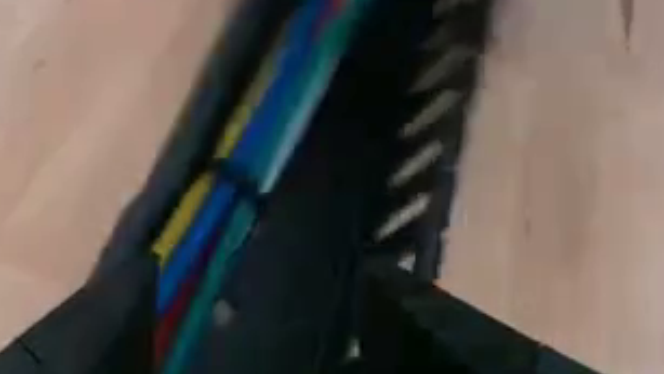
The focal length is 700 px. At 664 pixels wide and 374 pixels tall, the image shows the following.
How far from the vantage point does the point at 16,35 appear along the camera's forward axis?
0.192 meters

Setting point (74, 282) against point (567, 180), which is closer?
point (74, 282)

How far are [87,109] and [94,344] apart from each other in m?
0.127

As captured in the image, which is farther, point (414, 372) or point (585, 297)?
point (585, 297)

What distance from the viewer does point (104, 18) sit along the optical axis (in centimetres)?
20.1

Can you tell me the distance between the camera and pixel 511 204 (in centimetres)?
20.2

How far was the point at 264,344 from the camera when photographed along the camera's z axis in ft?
0.535

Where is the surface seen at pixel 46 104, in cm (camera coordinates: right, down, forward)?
(-7.9, -2.3, 18.3)

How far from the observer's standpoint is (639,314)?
0.637 ft

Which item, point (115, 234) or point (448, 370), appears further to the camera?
point (115, 234)

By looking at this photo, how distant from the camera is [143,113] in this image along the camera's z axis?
0.187 meters

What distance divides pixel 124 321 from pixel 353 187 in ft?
0.382

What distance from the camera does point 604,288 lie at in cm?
19.5

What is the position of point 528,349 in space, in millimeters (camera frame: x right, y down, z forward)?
(20, 17, 80)

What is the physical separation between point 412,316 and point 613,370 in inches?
4.56

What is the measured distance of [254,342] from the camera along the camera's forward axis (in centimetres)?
16.3

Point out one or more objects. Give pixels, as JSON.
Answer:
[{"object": "cables", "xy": [223, 189]}]

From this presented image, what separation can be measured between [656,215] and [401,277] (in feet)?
0.441
